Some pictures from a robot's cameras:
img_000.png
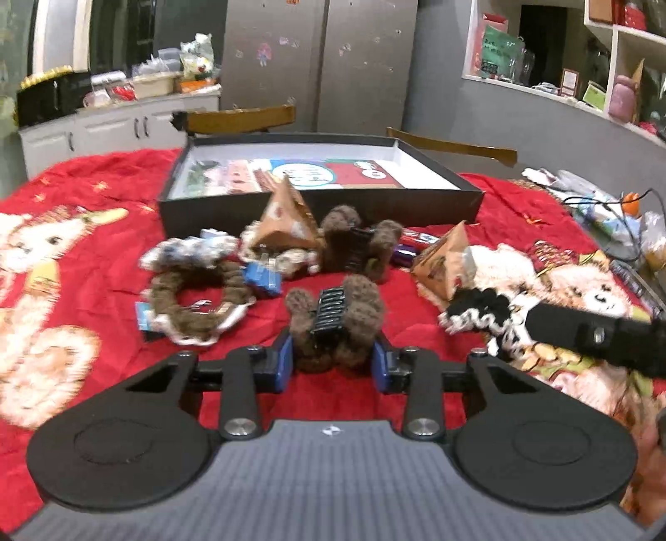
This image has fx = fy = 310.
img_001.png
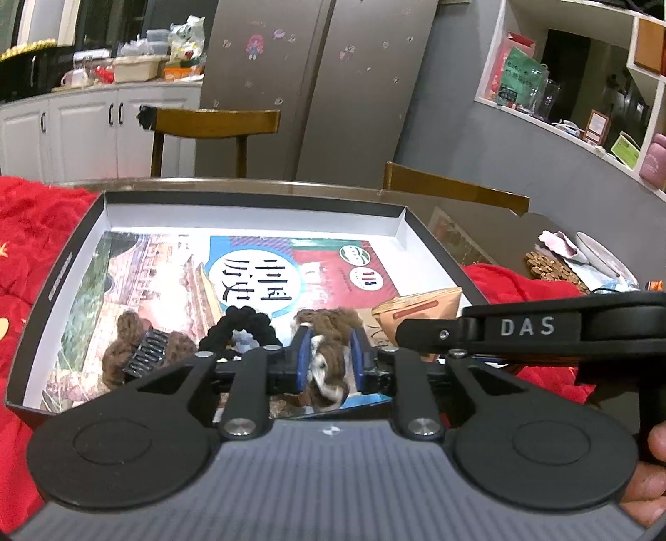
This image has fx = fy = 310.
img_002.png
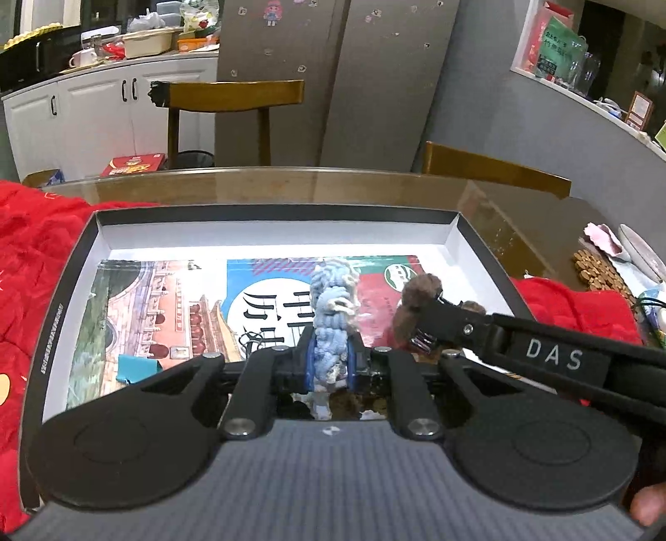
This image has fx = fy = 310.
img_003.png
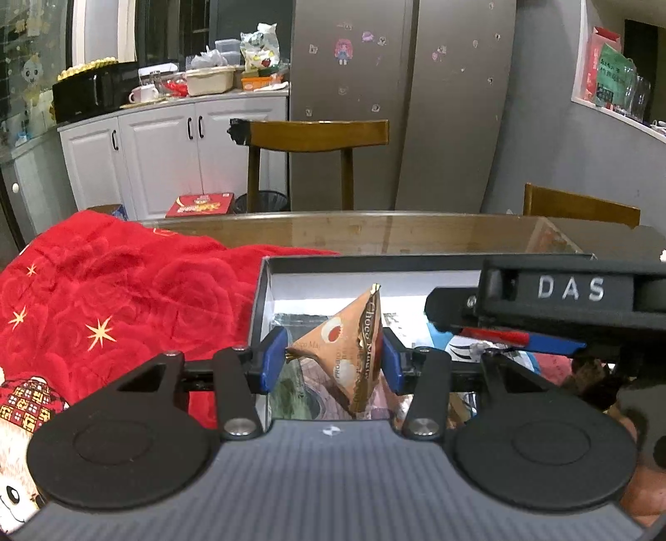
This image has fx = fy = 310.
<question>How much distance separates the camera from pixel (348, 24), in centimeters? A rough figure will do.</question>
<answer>approx. 86 cm</answer>
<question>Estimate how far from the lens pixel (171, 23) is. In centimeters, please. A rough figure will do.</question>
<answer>approx. 130 cm</answer>
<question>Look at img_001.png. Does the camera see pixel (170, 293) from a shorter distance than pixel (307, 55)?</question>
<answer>yes</answer>
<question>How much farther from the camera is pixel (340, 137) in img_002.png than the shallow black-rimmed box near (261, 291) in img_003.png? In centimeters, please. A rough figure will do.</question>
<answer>104 cm</answer>
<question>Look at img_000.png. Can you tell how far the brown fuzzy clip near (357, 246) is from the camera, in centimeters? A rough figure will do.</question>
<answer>approx. 21 cm</answer>
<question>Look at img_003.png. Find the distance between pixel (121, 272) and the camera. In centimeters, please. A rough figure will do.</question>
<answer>approx. 23 cm</answer>
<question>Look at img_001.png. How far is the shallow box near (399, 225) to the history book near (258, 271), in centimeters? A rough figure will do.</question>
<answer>approx. 17 cm</answer>
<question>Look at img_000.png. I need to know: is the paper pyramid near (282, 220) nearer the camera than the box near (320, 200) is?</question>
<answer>yes</answer>
